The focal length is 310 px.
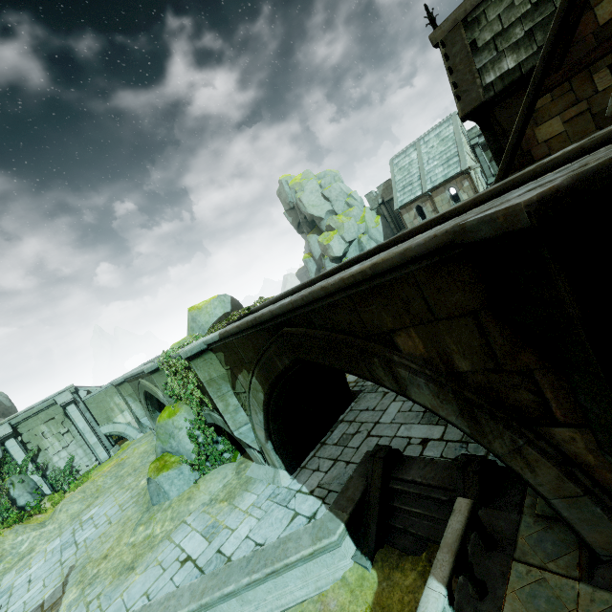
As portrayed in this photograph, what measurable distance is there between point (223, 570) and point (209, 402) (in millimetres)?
5266

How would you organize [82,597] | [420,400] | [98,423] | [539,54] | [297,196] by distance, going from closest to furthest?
[420,400], [539,54], [82,597], [98,423], [297,196]

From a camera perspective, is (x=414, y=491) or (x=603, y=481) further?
(x=414, y=491)

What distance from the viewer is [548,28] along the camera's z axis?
811 centimetres

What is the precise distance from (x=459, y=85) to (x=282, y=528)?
14.0 meters

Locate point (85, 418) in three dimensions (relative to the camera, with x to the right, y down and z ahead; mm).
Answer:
(-16241, 8279, 22547)

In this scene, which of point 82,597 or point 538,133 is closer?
point 538,133

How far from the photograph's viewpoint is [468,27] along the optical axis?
9.75 m

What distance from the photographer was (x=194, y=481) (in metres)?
12.0

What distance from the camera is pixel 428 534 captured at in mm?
6258

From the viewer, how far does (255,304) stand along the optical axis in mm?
13844

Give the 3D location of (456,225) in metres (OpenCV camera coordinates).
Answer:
(1.67, -0.89, 3.39)

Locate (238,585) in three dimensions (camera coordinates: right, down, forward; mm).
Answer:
(-1494, 6198, 6781)

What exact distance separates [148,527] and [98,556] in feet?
7.36

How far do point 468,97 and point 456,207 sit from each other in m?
5.70

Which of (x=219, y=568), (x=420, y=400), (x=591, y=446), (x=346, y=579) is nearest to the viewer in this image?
(x=591, y=446)

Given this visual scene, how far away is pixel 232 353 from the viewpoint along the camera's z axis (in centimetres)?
858

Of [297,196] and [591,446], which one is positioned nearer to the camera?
[591,446]

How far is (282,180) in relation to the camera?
5166 centimetres

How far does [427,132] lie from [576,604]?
40435mm

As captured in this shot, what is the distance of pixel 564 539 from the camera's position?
4.53 metres

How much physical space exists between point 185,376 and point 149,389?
5.95m

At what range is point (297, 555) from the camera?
6707 mm
